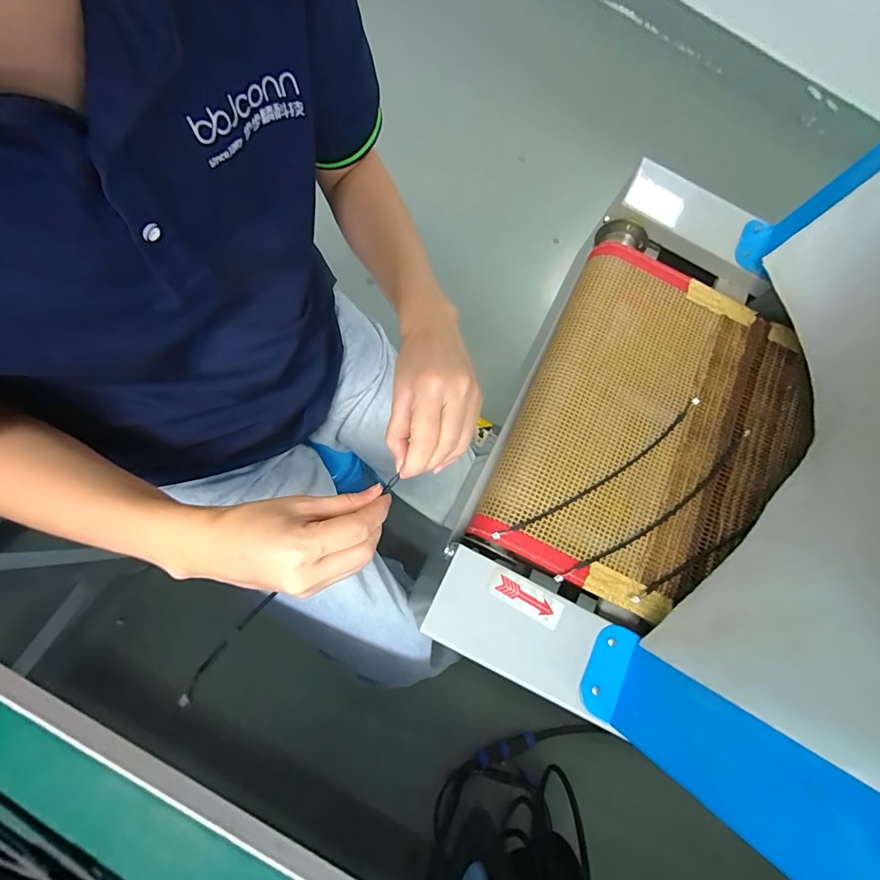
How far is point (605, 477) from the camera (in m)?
0.412
